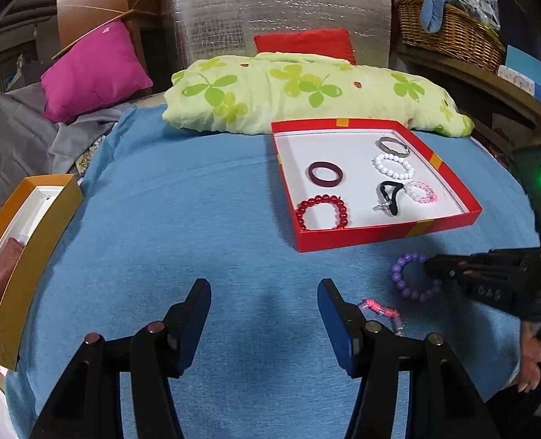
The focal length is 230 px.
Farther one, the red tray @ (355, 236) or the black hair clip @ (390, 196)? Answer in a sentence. Of the red tray @ (355, 236) and the black hair clip @ (390, 196), the more remote from the camera is the black hair clip.
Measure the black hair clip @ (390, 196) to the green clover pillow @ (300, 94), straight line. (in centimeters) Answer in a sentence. As the crow flies, the black hair clip @ (390, 196) to the green clover pillow @ (300, 94) is 28.0 cm.
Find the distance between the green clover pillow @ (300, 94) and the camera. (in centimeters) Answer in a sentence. The z-distance from the camera to the green clover pillow @ (300, 94) is 40.7 cm.
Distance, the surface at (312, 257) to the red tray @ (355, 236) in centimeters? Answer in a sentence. The actual distance between the surface at (312, 257) and the red tray @ (355, 236) is close to 4.6 cm.
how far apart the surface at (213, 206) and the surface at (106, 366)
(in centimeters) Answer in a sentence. The real-world distance between the surface at (213, 206) and the surface at (106, 366) is approximately 23.3 cm.
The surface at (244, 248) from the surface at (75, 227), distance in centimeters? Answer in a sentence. Measured point to point, the surface at (244, 248) and the surface at (75, 227) are 30.0 cm apart.
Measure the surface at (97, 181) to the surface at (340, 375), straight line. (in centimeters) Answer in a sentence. The surface at (97, 181) and the surface at (340, 375) sit about 50.3 cm from each other.
